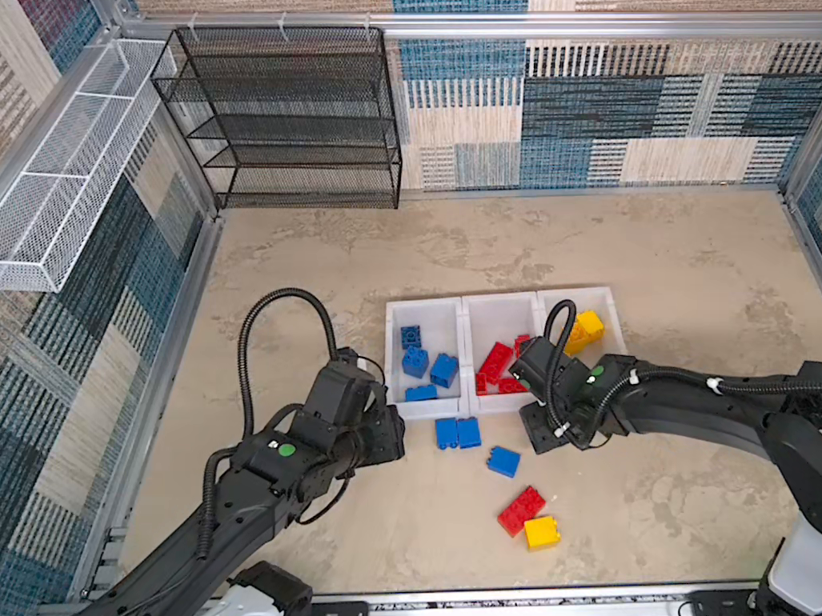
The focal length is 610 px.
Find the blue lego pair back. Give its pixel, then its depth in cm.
(462, 434), 90.3 cm
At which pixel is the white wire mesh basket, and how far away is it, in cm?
(46, 218), 73.7 cm
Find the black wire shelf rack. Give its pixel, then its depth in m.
(275, 117), 1.114 m
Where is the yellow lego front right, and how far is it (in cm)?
(543, 531), 80.6 cm
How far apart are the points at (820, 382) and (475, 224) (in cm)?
76.3
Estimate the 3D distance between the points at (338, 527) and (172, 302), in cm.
56.0
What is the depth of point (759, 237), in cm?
116.3
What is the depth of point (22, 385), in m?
0.758
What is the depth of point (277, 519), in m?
0.549
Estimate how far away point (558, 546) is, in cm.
81.5
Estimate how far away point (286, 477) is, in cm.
56.1
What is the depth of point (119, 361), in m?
0.952
